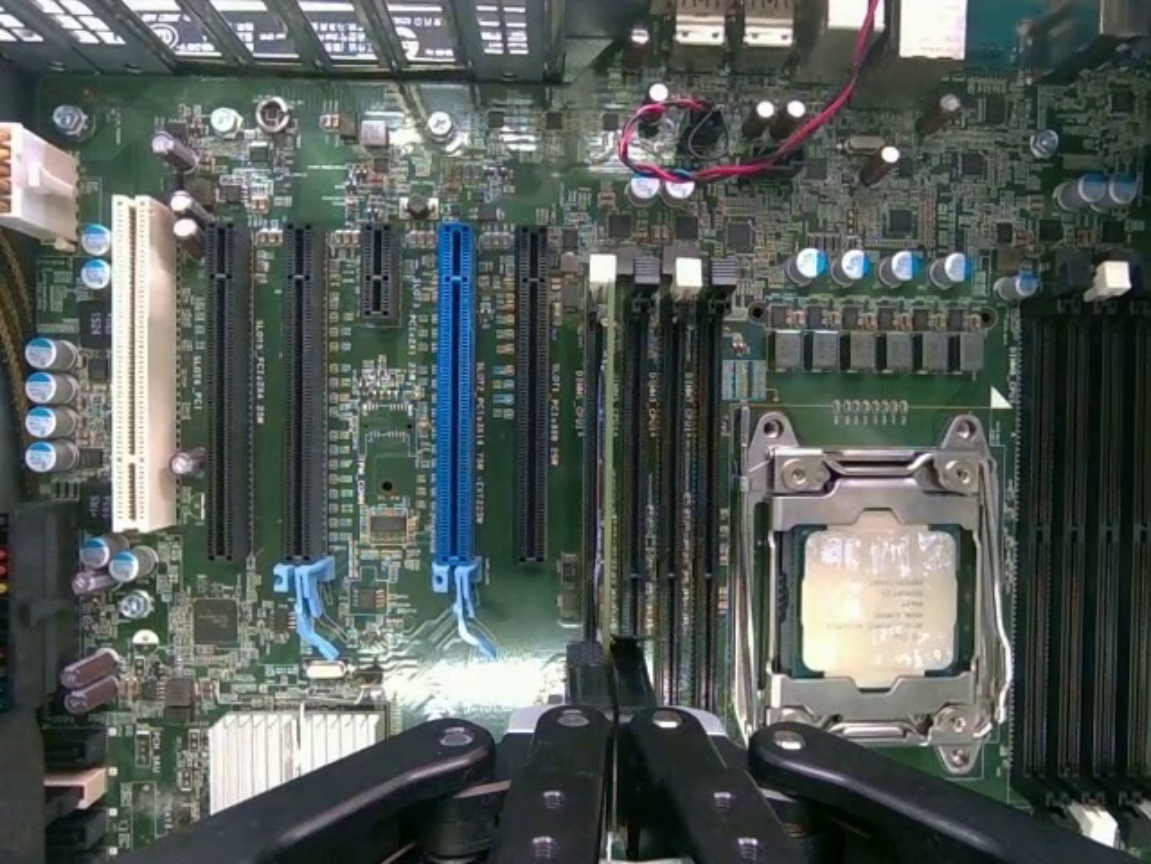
**How broad is the CPU at (882, 603)?**
Roughly 4.4 cm

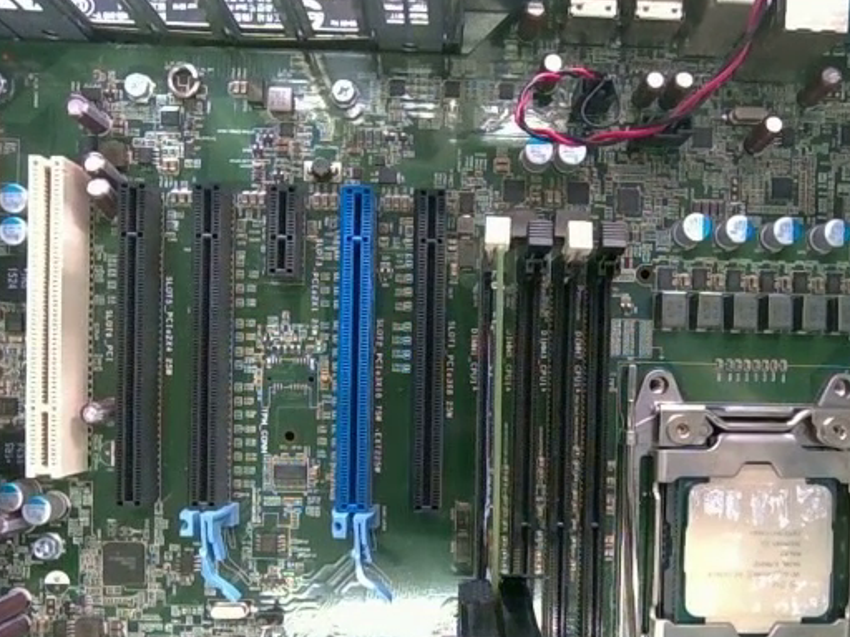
**How broad is the CPU chip at (757, 554)?**
Roughly 4.4 cm

